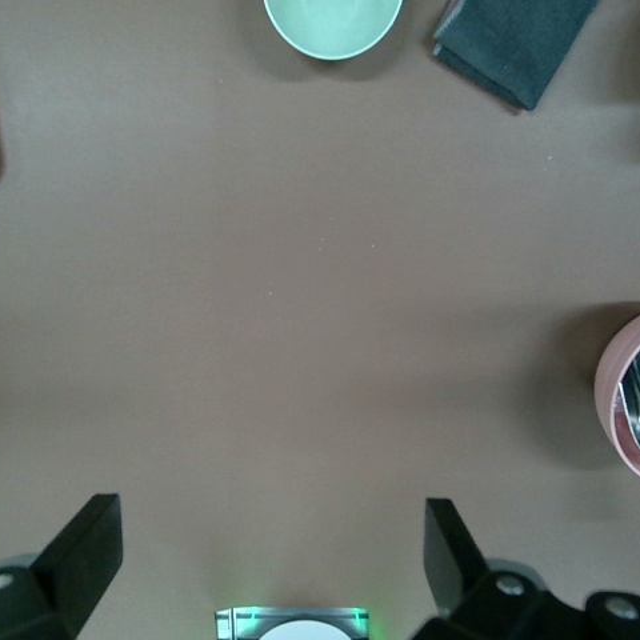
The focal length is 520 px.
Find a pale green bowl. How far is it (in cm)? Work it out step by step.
Location: (330, 30)
Opposite edges: (278, 30), (388, 30)
Size in pixels = 388 - 278 = 110 px
Real size ≈ 9.6 cm
Depth = focal length * real size / size in pixels = 520 * 9.6 / 110 = 45.4 cm
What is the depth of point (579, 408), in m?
0.583
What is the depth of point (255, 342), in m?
0.561
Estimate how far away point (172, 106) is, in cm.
49.9
